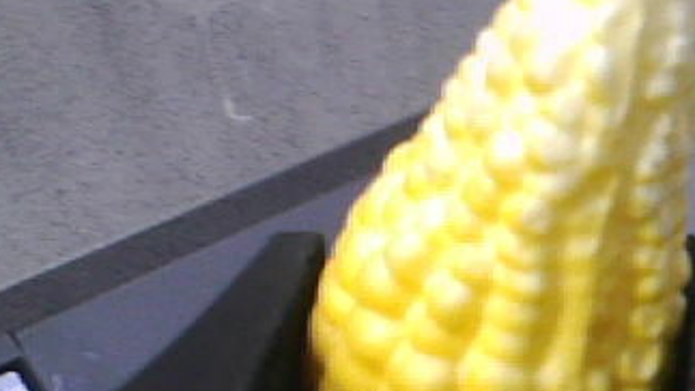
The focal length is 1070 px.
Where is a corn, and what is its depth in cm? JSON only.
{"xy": [495, 316], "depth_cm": 9.3}
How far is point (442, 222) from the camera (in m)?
0.10
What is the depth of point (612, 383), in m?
0.10
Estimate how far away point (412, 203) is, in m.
0.10
